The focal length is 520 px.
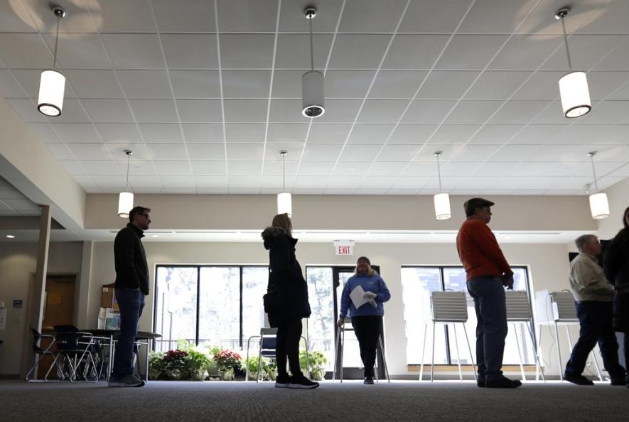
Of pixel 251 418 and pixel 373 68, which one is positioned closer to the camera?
pixel 251 418

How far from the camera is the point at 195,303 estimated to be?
28.6ft

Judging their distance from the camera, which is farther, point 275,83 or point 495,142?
point 495,142

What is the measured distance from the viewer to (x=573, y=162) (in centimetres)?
750

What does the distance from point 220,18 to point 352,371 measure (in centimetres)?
641

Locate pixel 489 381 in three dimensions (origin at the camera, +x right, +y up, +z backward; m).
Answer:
(1.13, -1.11, -3.42)

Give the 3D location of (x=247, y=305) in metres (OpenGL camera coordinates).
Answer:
(-1.16, -1.64, -8.79)

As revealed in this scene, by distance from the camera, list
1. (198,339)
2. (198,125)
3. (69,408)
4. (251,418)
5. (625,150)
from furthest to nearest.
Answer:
1. (198,339)
2. (625,150)
3. (198,125)
4. (69,408)
5. (251,418)

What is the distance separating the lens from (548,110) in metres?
5.96

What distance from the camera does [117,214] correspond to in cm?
776

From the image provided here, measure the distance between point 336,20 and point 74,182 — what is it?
5.01 meters

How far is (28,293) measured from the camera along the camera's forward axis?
8.48m

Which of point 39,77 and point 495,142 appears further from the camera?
point 495,142

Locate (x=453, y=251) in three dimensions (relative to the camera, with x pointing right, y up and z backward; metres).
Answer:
(2.45, -0.74, -9.40)

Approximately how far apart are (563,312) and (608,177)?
2473 millimetres

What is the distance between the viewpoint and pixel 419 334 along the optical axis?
9.03 m

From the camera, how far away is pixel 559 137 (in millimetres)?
6692

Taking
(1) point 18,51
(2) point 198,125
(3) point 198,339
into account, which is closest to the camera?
(1) point 18,51

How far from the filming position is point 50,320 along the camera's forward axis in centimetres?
838

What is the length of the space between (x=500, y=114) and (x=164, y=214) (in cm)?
498

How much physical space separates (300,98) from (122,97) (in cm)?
183

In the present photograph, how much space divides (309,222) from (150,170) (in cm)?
262

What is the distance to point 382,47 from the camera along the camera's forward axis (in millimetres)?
4641
